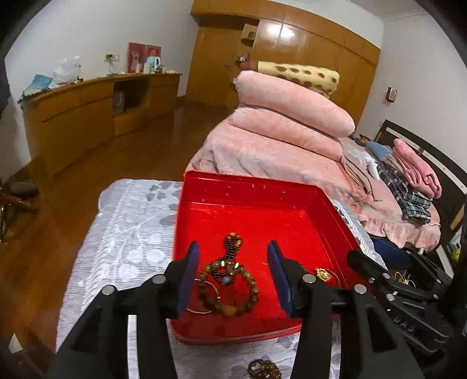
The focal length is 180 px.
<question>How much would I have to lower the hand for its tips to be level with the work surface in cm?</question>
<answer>roughly 10.3 cm</answer>
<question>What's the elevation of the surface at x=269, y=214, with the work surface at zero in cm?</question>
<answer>roughly 0.0 cm</answer>
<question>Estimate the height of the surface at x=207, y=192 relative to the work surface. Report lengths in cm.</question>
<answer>roughly 2.8 cm</answer>
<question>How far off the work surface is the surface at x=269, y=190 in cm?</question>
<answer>roughly 4.4 cm</answer>
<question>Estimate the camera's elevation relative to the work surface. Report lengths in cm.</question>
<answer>roughly 20.9 cm</answer>
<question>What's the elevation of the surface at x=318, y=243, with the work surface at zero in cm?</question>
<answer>roughly 0.0 cm</answer>
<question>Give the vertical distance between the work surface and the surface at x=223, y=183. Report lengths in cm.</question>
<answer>roughly 4.9 cm</answer>
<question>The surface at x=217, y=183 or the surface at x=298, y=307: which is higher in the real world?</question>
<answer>the surface at x=298, y=307</answer>
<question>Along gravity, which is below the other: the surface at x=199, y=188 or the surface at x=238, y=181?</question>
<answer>the surface at x=199, y=188</answer>
